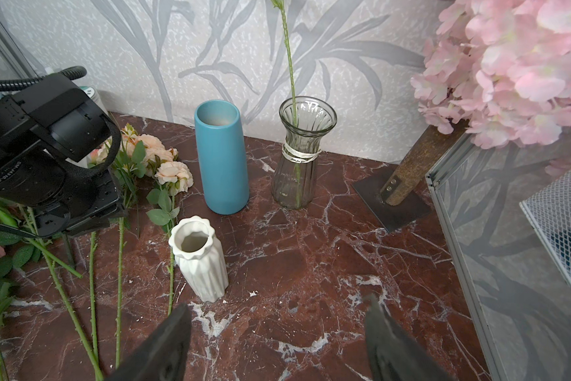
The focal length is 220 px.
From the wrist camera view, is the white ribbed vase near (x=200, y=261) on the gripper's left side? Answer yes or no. Yes
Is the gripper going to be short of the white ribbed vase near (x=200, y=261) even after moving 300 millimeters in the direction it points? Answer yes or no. No
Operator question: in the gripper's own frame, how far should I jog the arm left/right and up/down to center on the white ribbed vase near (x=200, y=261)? 96 millimeters left / 112 millimeters down
